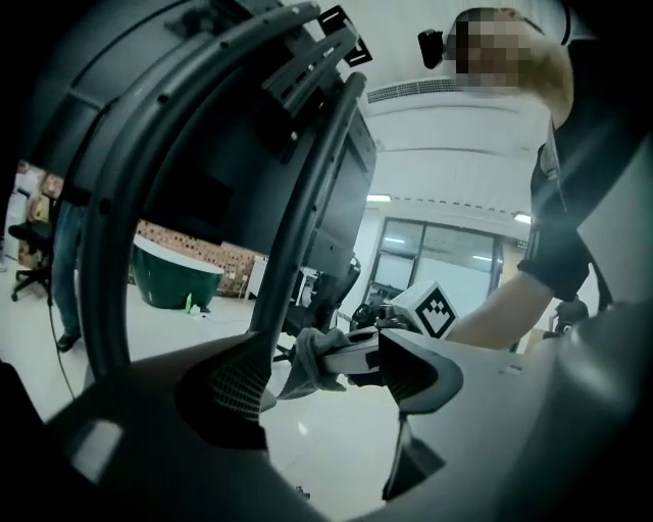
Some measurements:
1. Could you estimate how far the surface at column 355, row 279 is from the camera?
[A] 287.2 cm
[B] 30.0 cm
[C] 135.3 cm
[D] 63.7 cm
[C] 135.3 cm
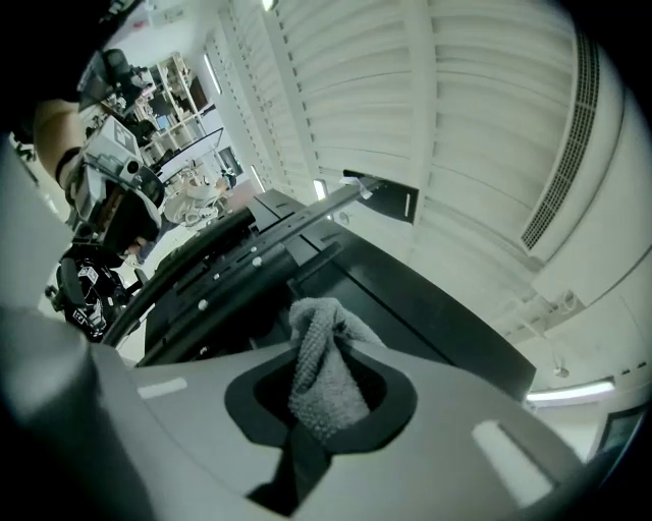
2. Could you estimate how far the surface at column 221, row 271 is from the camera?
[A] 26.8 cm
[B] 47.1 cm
[A] 26.8 cm
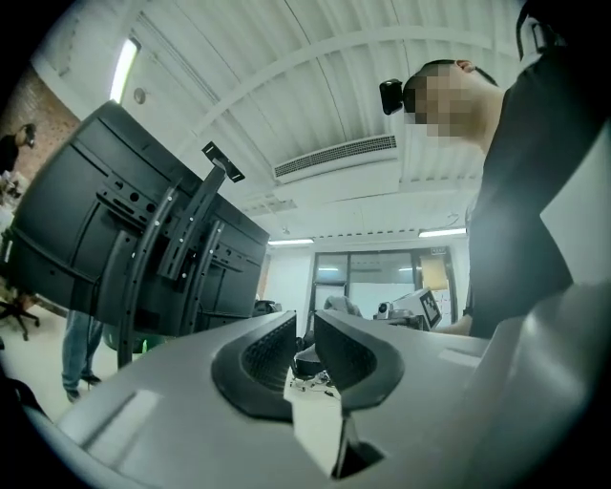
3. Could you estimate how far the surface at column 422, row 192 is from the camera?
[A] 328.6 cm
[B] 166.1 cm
[B] 166.1 cm
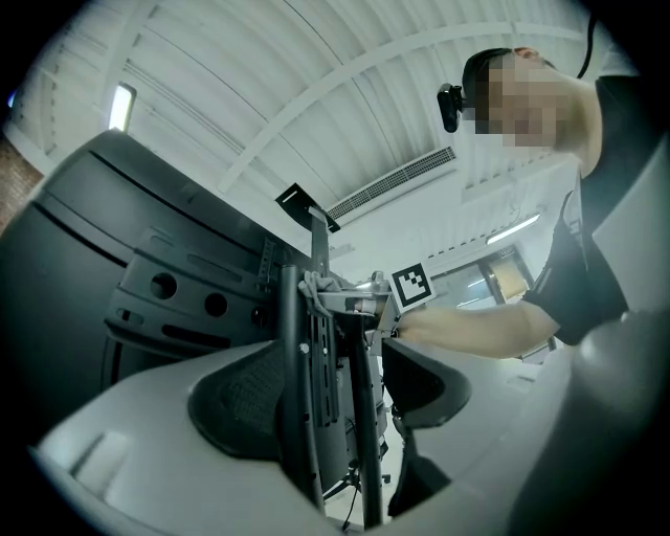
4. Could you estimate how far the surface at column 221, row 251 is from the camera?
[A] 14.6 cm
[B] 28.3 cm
[B] 28.3 cm
